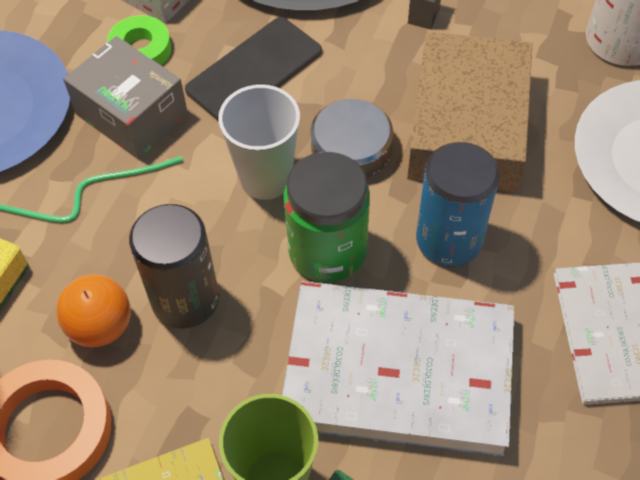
the spot at pixel (314,48) distance from viewpoint (cm)	109
distance from camera to the cup at (259,127) (cm)	98
3D distance between the phone at (254,64) and the jar at (327,216) (cm)	30
distance camera to the jar at (327,216) (cm)	85
the phone at (254,64) distance from lens (cm)	108
distance camera to the spot at pixel (164,245) (cm)	83
the cup at (259,127) to the spot at pixel (446,410) dist (cm)	34
direct distance the spot at pixel (395,153)–the spot at pixel (164,245) (cm)	30
